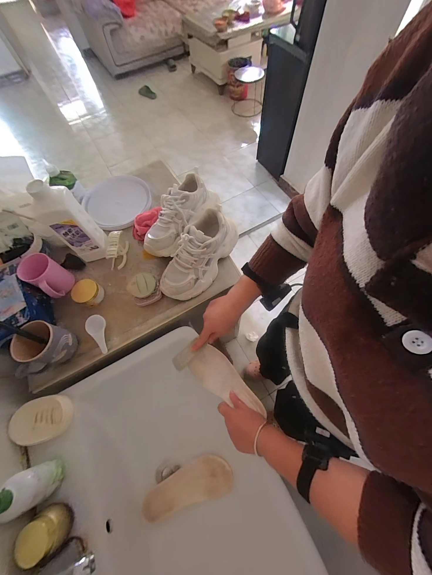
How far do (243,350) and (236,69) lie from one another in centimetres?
248.1

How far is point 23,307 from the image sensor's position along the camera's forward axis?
0.494m

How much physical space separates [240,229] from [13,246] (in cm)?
133.7

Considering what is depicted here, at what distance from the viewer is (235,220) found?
64.76 inches

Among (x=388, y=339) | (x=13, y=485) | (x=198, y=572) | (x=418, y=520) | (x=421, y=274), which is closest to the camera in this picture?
(x=421, y=274)

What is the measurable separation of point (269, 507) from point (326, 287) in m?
0.608

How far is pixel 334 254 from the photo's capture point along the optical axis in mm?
213

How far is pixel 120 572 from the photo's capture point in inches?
16.28

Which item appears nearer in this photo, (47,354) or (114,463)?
(47,354)

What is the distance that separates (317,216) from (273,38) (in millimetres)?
1447

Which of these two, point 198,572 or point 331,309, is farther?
point 198,572

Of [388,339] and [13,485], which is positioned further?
[13,485]

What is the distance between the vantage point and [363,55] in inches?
37.58

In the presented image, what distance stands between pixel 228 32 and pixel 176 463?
2.866m

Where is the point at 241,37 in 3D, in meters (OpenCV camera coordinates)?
(0.223, -2.170, 1.877)

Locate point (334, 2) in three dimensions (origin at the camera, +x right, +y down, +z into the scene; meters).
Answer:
(0.472, -1.136, 0.860)

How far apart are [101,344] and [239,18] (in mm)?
2726

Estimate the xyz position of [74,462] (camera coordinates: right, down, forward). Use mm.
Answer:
(-309, 382, 472)

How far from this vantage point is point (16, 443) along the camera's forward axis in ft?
1.479

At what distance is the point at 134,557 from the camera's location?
43.6 centimetres

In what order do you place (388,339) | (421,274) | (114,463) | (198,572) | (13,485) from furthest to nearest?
1. (114,463)
2. (198,572)
3. (13,485)
4. (388,339)
5. (421,274)

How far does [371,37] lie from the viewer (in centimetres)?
89.6

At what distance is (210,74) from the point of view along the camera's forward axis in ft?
6.989
